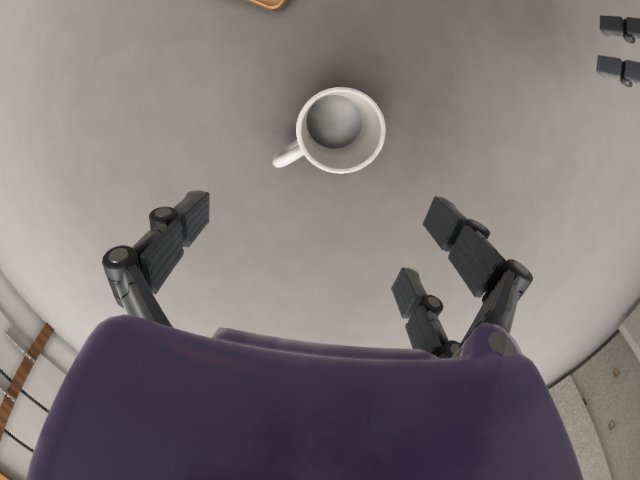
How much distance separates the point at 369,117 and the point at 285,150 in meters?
0.094

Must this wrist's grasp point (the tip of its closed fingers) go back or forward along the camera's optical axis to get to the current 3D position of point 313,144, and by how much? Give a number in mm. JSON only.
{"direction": "forward", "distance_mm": 105}

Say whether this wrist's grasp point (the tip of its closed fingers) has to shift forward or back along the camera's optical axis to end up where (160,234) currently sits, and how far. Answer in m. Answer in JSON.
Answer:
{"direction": "back", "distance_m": 0.057}

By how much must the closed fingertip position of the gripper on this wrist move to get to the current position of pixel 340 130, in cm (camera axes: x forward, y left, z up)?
(12.0, -2.7, 11.8)

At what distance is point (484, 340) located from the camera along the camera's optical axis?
42 mm

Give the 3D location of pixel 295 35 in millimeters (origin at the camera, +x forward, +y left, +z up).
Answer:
(209, 27, 225)

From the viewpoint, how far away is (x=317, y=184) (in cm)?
30.9

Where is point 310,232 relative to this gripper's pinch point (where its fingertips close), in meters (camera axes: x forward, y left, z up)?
(0.200, 0.010, 0.003)

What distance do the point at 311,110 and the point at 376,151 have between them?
103 mm

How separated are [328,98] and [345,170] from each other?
10.2 cm

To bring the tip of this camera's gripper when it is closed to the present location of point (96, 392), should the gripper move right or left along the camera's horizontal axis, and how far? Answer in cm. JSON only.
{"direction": "left", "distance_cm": 2.3}

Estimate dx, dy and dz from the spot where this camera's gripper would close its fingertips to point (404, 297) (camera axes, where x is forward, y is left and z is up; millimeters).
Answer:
(5, -58, -45)

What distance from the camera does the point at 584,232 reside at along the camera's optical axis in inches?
14.10

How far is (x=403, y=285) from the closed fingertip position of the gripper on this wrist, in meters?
0.070

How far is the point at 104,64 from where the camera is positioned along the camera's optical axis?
189 mm

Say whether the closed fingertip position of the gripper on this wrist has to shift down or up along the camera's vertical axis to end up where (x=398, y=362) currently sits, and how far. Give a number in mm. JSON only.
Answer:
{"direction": "down", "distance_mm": 27}

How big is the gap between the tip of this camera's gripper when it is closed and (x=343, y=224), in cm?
19.8

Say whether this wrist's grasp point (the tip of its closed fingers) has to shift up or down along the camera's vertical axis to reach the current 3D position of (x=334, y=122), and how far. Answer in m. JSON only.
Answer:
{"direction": "up", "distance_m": 0.126}

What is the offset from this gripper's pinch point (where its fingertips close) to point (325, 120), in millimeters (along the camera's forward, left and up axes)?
(113, -9, 127)

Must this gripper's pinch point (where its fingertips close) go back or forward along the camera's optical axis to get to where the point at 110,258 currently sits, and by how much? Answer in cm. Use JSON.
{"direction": "back", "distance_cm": 7.9}
